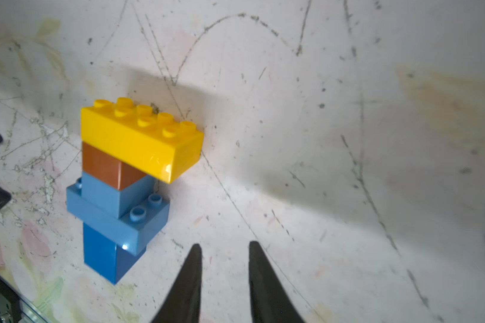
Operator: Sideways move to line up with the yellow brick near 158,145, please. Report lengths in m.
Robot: left by 0.03 m
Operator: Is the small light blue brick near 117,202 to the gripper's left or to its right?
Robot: left
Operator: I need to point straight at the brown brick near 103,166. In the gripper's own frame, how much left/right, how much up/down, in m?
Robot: left by 0.07 m, up by 0.02 m
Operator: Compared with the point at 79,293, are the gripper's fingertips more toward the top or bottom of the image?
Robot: top
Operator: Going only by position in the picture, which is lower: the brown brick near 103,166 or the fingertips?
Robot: the fingertips
